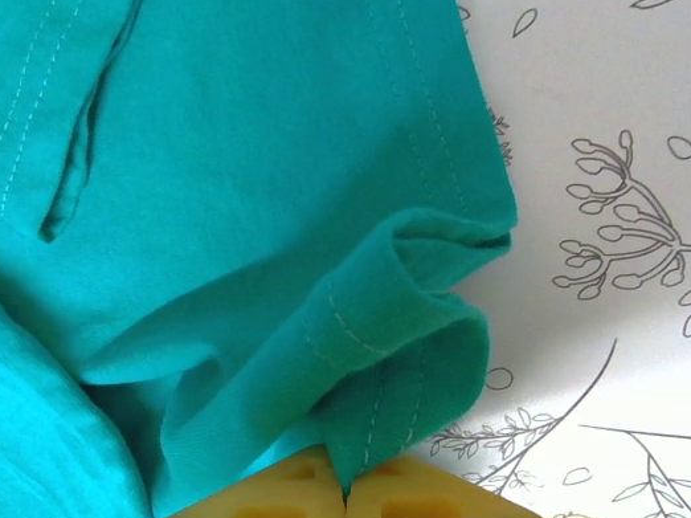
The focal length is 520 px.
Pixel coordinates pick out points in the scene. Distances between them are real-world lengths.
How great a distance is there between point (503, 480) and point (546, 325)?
0.133 ft

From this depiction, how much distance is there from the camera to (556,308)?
0.11 metres

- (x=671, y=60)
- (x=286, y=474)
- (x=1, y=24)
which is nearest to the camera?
(x=286, y=474)

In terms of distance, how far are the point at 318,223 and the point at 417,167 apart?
0.03 metres

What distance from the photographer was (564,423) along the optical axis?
0.12 metres

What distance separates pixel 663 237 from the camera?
0.349ft

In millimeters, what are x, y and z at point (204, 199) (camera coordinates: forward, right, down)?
(121, -33, -14)

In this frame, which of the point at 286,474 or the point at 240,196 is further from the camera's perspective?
the point at 240,196

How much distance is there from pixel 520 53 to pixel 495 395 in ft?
0.24

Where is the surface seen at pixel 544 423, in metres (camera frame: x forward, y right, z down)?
(0.119, 0.046, 0.038)

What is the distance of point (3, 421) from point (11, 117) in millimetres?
84

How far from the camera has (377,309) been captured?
0.09 meters

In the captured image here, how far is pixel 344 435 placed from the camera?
87 millimetres

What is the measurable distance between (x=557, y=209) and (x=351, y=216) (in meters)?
0.04

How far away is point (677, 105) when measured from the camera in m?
0.10

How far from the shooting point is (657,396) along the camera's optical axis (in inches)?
4.45

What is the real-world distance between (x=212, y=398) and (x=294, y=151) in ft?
0.19

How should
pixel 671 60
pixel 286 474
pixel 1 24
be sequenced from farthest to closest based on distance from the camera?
1. pixel 1 24
2. pixel 671 60
3. pixel 286 474

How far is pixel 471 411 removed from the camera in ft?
0.40

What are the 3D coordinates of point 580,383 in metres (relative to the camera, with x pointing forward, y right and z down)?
(0.116, 0.053, 0.028)

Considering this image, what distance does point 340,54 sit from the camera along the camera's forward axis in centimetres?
11.0

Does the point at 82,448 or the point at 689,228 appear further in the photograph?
the point at 82,448

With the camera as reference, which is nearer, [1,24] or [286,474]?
[286,474]
